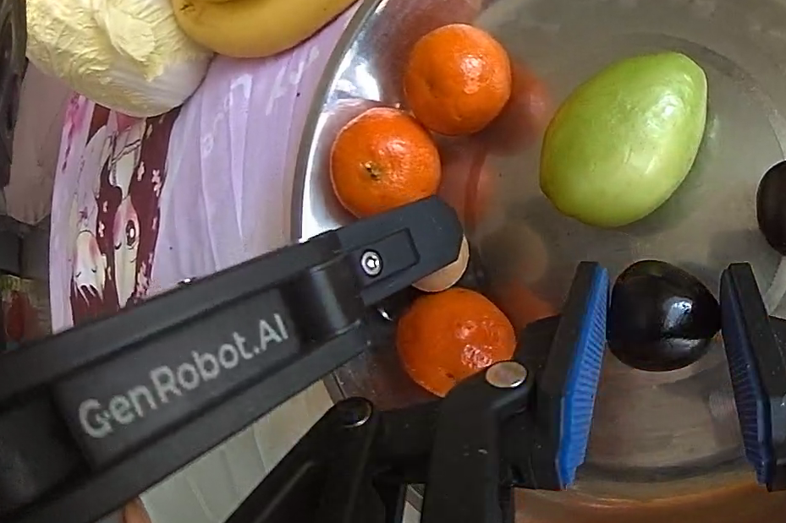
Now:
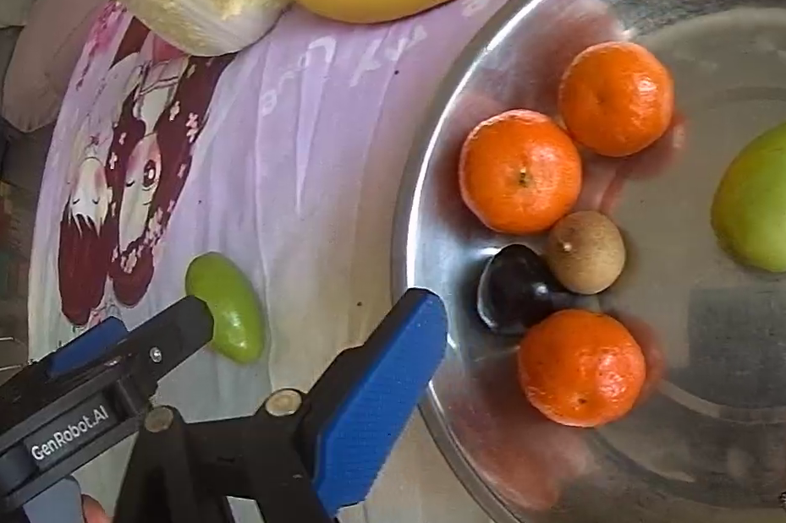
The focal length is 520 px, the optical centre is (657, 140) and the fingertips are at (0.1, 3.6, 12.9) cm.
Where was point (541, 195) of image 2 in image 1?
[393, 185]
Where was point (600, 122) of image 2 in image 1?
[435, 105]
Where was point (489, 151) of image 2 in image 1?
[345, 153]
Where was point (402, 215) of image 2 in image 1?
[296, 225]
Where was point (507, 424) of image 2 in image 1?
[403, 401]
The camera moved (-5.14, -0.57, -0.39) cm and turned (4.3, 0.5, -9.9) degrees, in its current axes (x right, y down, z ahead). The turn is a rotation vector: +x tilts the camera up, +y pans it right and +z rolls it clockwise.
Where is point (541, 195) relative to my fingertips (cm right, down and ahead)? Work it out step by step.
Match in image 1: (393, 185)
Lens distortion: too large to triangulate
Depth by eye ≈ 15.1 cm
Right of the camera = (x − centre x) × depth ÷ focal length = (541 − 657) × 15.1 ÷ 520 = -3.4 cm
Down from the camera = (y − centre y) × depth ÷ focal length = (195 − 140) × 15.1 ÷ 520 = 1.6 cm
Offset = (right, down, depth) − fingertips = (-3.4, 1.6, 15.1) − (0.1, 3.6, 12.9) = (-3.5, -2.0, 2.2) cm
Between the fingers? no
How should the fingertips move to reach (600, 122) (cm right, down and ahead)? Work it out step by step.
Match in image 1: (435, 105)
Lens distortion: too large to triangulate
Depth by eye ≈ 15.7 cm
Right of the camera = (x − centre x) × depth ÷ focal length = (600 − 657) × 15.7 ÷ 520 = -1.7 cm
Down from the camera = (y − centre y) × depth ÷ focal length = (122 − 140) × 15.7 ÷ 520 = -0.5 cm
Offset = (right, down, depth) − fingertips = (-1.7, -0.5, 15.7) − (0.1, 3.6, 12.9) = (-1.8, -4.1, 2.8) cm
Between the fingers? no
